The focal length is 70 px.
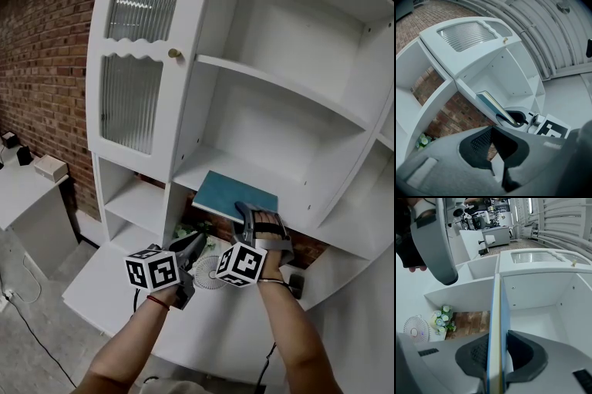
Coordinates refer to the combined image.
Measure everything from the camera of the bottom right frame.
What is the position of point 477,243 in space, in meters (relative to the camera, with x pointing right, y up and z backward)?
(-0.386, 1.128, -1.276)

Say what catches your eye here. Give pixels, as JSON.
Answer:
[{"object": "book", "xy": [495, 314]}]

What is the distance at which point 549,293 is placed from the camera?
0.267m

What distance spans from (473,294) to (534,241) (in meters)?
3.112

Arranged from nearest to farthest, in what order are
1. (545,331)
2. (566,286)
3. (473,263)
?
(566,286) → (545,331) → (473,263)

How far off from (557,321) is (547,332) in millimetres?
92

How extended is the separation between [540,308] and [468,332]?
1.636 ft

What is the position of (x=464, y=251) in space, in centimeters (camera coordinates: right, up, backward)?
(-46.2, 66.5, -91.3)

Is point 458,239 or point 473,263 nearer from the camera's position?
point 473,263

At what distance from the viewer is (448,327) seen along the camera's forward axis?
1.271 ft

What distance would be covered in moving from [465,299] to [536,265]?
13.84 inches

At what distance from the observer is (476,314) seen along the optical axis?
0.523m

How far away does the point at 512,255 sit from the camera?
33.4cm

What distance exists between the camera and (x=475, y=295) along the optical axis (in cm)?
31.6

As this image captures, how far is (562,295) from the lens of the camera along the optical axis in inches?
10.11

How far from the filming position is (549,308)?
0.332 m

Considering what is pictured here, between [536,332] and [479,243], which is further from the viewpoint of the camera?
[479,243]

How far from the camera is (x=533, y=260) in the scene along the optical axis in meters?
0.251
